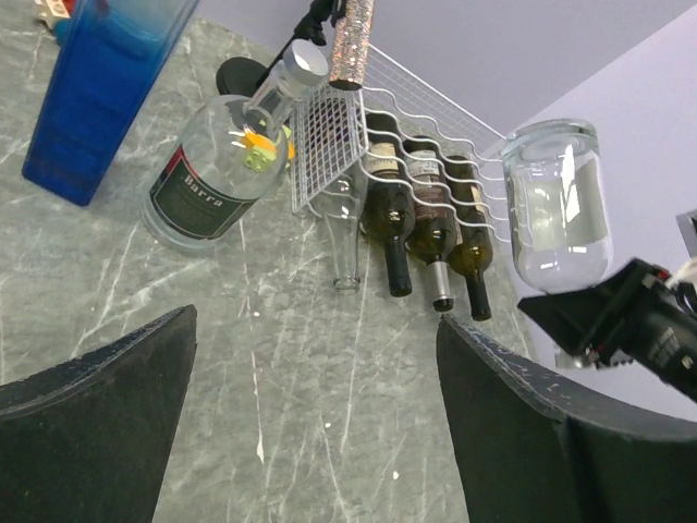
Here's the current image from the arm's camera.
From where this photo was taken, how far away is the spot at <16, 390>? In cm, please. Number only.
8.0
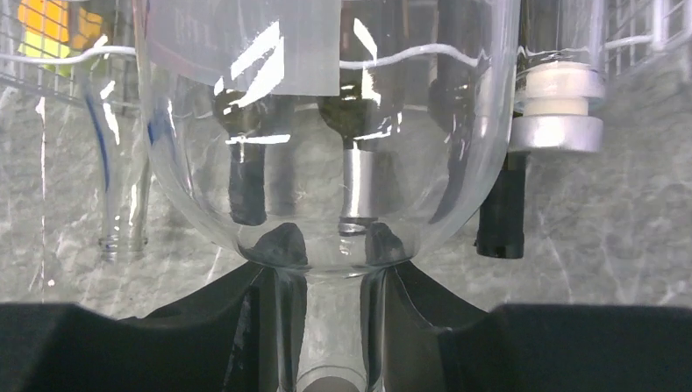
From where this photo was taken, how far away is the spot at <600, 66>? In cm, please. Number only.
13.8
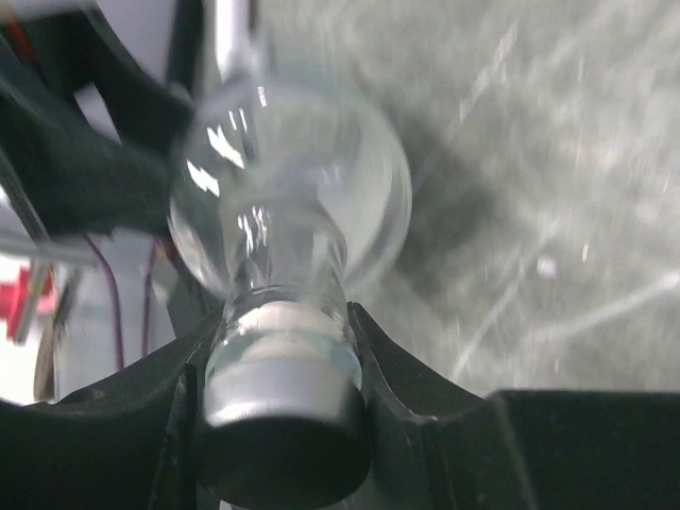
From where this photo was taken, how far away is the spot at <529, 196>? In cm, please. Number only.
19.5
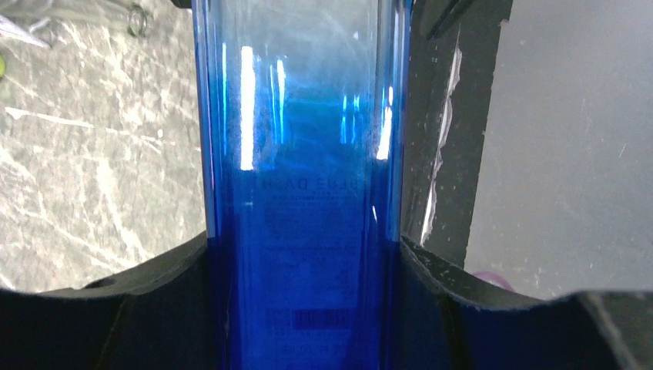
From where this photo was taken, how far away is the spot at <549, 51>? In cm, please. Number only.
41.3
